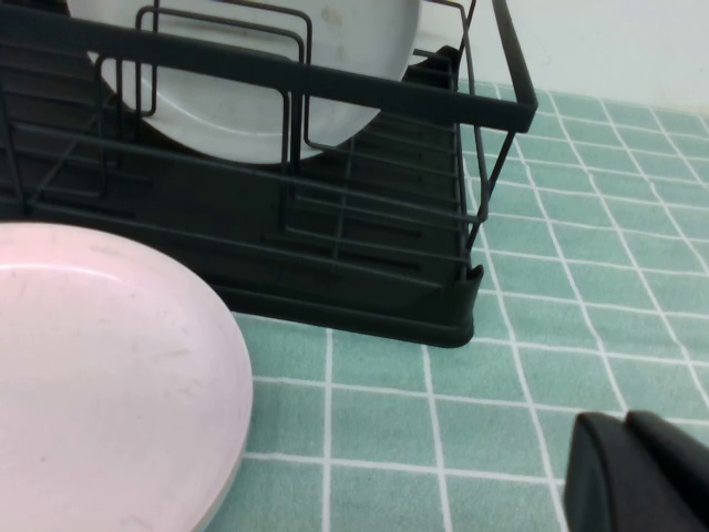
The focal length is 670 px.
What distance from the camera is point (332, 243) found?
0.348 metres

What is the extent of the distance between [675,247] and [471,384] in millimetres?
185

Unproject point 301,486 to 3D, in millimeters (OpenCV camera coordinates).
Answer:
(-16, 80, 252)

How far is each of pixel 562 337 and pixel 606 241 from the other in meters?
0.095

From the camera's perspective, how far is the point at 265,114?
393 millimetres

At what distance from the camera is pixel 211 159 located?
39.4cm

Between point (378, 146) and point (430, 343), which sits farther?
point (378, 146)

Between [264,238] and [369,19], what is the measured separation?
136 millimetres

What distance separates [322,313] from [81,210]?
134 mm

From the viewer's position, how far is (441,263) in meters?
0.350

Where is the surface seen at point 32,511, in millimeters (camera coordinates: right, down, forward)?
(-106, 80, 228)

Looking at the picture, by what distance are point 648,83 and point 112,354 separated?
1.495 ft

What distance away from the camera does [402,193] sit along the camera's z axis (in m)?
0.392

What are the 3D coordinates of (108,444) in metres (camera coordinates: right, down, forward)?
(-0.088, 0.063, 0.249)

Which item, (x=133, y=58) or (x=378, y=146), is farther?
(x=378, y=146)

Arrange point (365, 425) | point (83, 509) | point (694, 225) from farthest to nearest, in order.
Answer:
point (694, 225) > point (365, 425) > point (83, 509)

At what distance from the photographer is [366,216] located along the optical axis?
1.213 feet

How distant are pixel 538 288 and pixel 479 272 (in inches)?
1.82

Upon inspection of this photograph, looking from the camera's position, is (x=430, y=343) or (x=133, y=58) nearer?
(x=133, y=58)

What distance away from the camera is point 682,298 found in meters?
0.368

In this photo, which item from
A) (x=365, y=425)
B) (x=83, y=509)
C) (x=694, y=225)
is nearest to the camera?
(x=83, y=509)

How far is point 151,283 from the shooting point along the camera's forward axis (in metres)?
0.296

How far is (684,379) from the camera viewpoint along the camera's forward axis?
324 mm
